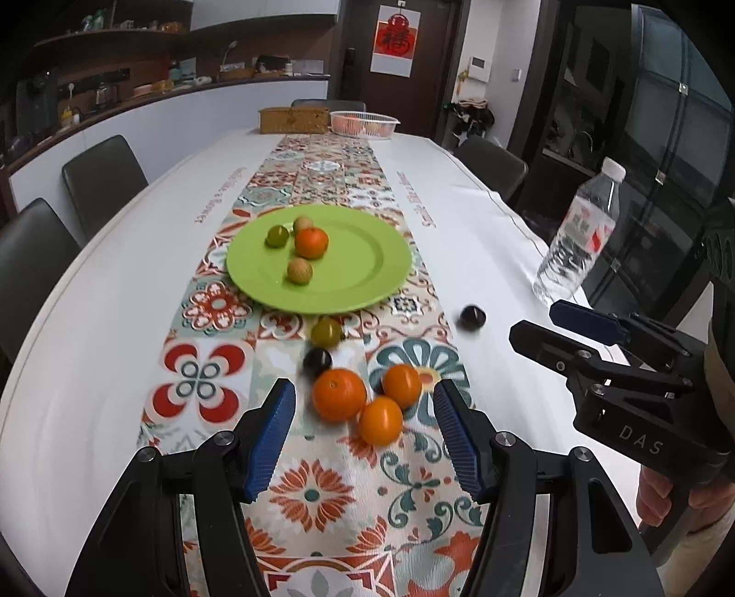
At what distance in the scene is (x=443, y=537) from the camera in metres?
0.15

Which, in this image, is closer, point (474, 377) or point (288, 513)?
point (288, 513)

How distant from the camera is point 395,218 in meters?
0.44

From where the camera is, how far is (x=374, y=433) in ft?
0.59

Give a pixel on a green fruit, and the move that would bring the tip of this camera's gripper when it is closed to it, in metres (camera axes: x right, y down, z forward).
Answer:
(277, 235), offset (-0.106, -0.128, 0.195)

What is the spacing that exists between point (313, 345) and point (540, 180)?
2.19 meters

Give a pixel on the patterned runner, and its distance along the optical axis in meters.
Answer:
(317,496), 0.162 meters

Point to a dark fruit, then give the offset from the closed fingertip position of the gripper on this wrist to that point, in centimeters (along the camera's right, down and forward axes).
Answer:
(317, 362), offset (-3.5, 0.3, 8.1)

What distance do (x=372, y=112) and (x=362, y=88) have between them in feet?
0.80

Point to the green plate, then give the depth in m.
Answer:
(349, 271), 0.320 m

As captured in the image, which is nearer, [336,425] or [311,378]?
[336,425]

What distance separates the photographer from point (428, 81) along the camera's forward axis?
1.73m

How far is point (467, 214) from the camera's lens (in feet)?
1.63

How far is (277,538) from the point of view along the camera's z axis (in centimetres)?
13.5

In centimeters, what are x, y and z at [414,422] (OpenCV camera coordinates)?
(4.0, 8.8, 21.0)

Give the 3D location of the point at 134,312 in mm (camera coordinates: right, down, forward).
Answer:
(-262, 1, 244)

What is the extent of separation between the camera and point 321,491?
0.541 ft

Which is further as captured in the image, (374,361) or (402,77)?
(402,77)

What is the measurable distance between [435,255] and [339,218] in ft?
0.47

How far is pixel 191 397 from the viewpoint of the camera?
0.20 meters

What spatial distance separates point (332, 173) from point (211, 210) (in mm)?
278
